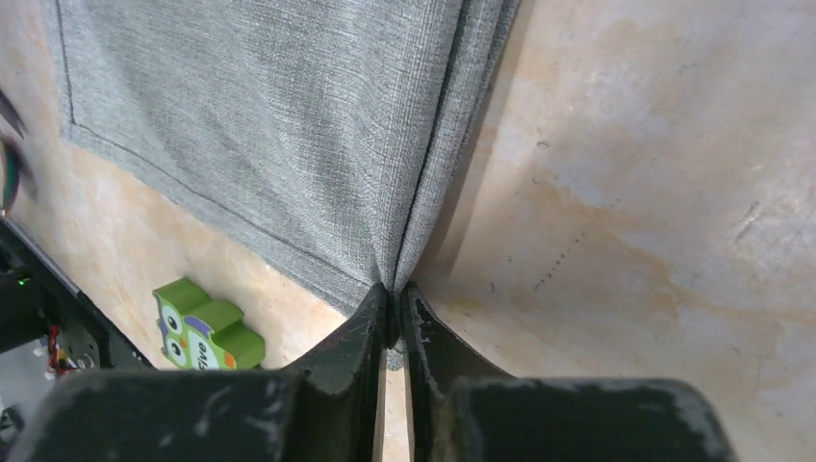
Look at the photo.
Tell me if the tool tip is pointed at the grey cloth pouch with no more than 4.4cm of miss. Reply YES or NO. NO.
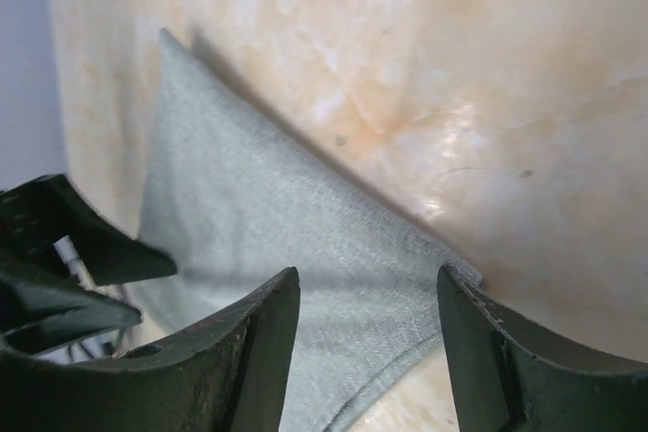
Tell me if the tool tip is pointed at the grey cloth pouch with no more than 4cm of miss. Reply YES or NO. NO.
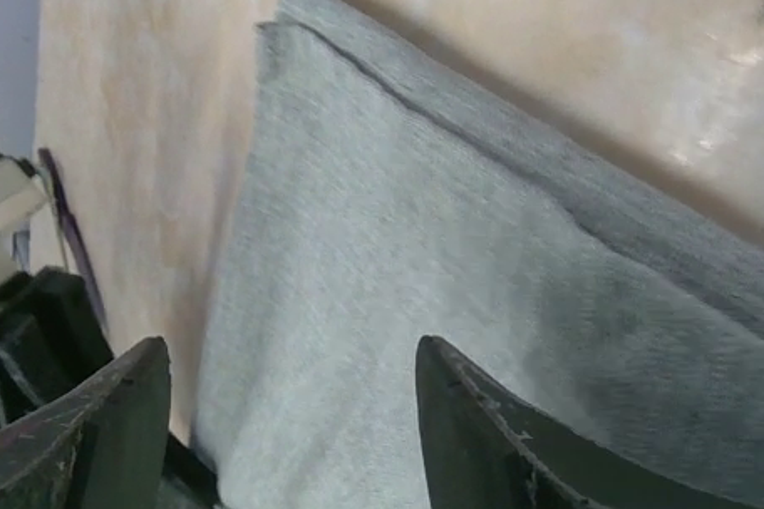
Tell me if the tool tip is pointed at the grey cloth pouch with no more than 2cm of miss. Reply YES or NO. NO.
